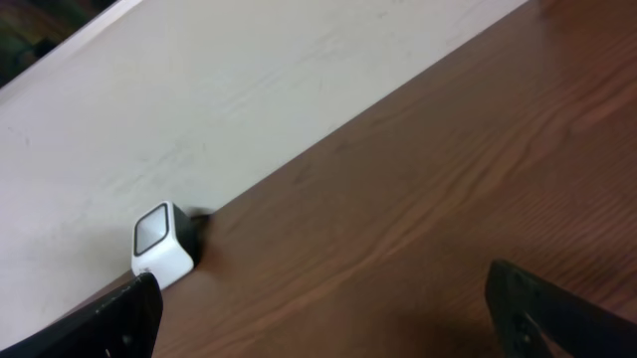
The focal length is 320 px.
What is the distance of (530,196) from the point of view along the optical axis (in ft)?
0.890

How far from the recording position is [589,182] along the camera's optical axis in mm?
252

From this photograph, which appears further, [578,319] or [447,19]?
[447,19]

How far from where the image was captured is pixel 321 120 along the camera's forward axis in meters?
0.600

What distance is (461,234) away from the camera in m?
0.281

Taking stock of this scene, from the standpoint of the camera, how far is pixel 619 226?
21.7cm

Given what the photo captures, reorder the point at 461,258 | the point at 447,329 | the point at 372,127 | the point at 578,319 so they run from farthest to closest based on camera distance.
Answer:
the point at 372,127
the point at 461,258
the point at 447,329
the point at 578,319

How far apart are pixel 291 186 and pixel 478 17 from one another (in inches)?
17.70

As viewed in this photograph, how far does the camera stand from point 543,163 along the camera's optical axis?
28.9 centimetres

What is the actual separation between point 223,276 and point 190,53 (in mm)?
355

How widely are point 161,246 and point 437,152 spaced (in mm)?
411

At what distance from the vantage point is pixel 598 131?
11.15 inches

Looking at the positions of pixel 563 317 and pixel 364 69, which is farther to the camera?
pixel 364 69

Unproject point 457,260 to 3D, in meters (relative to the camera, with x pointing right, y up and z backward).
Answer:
(0.116, -0.068, -0.264)

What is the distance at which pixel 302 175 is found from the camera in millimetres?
543

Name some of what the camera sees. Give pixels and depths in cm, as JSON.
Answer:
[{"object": "pale wall", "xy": [249, 81], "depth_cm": 55.2}]

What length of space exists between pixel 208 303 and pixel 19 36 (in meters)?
0.530

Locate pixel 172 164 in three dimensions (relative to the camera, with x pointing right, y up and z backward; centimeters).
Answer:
(-26.0, 2.4, -58.6)
